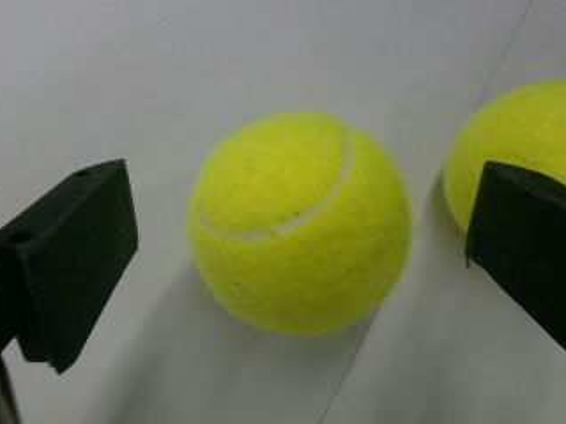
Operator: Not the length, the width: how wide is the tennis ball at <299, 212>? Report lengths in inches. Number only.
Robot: 2.3
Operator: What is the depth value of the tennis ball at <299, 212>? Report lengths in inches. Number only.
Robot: 3.5
